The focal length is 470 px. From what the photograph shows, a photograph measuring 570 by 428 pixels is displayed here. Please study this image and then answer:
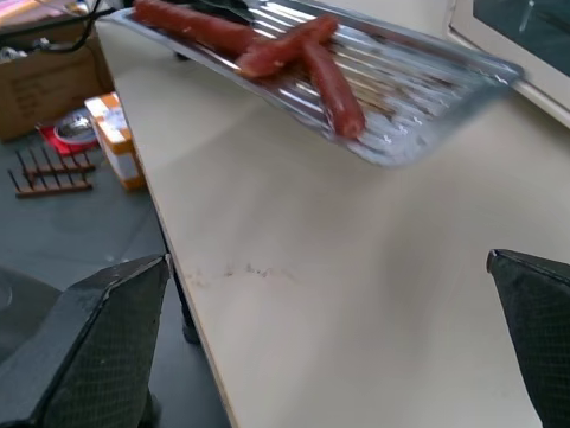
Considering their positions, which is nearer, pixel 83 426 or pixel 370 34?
pixel 83 426

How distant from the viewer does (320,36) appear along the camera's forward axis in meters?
0.276

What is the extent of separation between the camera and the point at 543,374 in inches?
3.07

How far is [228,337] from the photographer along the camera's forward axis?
0.220m

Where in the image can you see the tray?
(415,76)

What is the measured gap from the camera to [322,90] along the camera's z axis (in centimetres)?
22.9

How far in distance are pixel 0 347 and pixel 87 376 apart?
0.375 m

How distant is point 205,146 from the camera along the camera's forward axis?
334 mm

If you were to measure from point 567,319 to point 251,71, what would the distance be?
0.219 m

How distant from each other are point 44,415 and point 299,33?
250 mm

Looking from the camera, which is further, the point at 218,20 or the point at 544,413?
the point at 218,20

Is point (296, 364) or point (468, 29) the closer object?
point (296, 364)

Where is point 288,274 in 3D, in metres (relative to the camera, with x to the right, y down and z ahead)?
(0.002, 0.032, 0.247)

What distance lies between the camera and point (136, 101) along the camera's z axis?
0.378 m

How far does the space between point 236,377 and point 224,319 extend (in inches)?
1.27

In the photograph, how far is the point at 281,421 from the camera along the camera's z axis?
0.188 metres

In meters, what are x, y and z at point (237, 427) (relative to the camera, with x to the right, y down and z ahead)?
(-0.019, 0.086, 0.187)

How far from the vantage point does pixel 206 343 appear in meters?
0.219
